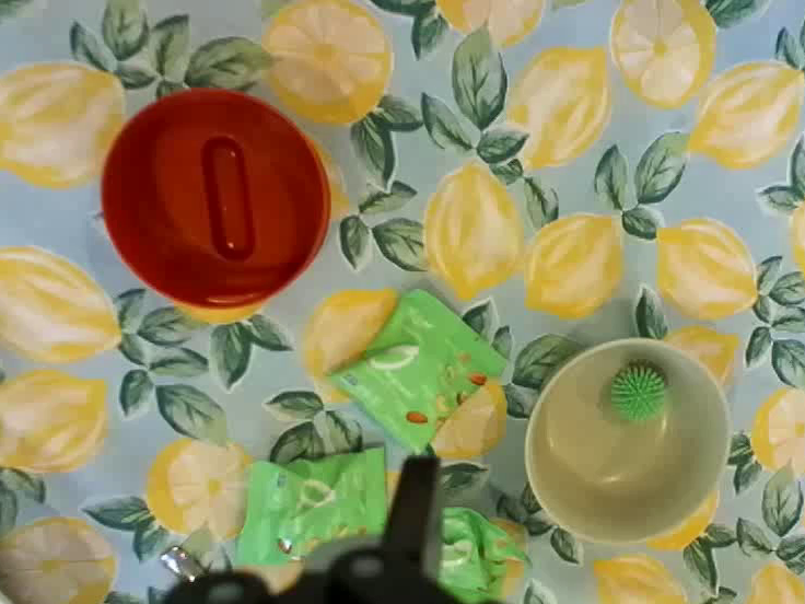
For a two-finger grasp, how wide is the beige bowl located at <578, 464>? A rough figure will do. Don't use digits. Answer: one hundred forty millimetres
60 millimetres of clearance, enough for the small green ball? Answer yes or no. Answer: yes
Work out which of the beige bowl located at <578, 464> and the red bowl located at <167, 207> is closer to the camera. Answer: the red bowl
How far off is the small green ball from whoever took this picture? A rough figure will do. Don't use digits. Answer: five hundred sixty-seven millimetres
